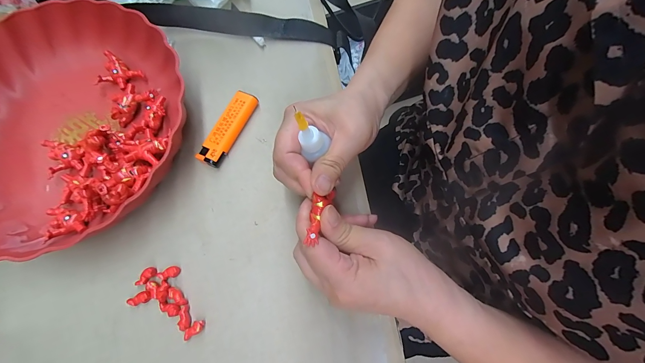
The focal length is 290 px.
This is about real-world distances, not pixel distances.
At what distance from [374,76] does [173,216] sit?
0.221 metres

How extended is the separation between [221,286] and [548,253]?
238 millimetres

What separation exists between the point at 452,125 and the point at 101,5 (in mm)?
351

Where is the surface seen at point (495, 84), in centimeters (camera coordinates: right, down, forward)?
(11.3, -6.3, 18.8)

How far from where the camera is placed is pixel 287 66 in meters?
0.317

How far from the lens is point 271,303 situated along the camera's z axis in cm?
23.4

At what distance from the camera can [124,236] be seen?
0.253 meters

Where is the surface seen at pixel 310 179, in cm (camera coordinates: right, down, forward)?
(-0.9, -0.2, 20.9)

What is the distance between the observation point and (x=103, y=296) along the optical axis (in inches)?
9.62

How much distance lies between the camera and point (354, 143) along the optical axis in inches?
8.33

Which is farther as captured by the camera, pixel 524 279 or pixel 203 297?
pixel 203 297

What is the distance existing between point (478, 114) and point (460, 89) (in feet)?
0.113

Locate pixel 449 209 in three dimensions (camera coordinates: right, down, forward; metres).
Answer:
(0.107, 0.023, 0.242)

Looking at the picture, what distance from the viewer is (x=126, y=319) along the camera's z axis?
0.779ft

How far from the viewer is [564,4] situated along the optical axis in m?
0.148

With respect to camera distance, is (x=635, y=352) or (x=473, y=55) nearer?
(x=635, y=352)

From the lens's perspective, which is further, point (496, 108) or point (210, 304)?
point (210, 304)

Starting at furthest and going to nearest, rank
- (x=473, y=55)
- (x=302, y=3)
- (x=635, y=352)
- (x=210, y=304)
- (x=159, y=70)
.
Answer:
(x=302, y=3) → (x=159, y=70) → (x=210, y=304) → (x=473, y=55) → (x=635, y=352)

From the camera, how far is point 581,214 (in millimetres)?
156

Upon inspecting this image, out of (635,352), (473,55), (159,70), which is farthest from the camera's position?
(159,70)

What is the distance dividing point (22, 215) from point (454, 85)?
0.407 metres

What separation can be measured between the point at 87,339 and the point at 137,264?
0.219 feet

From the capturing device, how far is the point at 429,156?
0.252m
